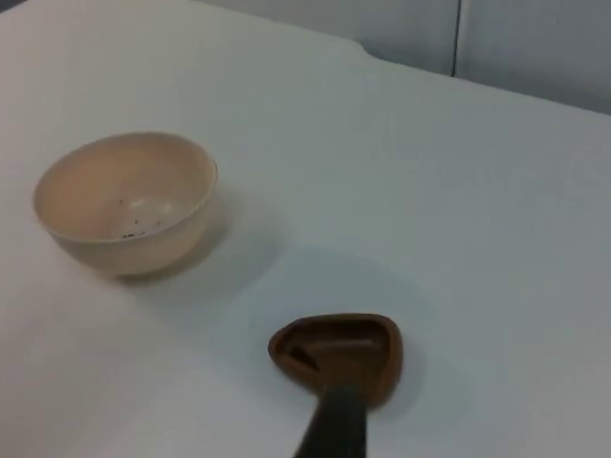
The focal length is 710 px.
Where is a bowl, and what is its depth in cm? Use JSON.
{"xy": [121, 204], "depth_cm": 64.1}
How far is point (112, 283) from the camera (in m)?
0.586
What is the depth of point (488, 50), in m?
0.798
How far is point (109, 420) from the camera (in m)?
0.487
